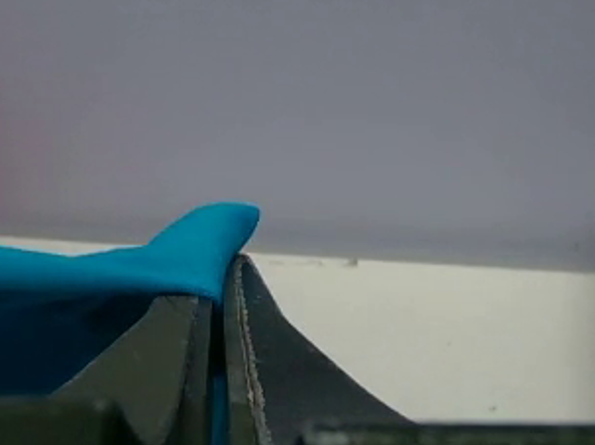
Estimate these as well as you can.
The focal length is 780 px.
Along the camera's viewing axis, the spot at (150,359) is 92 mm out.
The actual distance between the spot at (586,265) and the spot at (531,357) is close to 154 mm.
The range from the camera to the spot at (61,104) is 890 mm.
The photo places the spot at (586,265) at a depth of 836 mm.
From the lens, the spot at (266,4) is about 749 mm away.
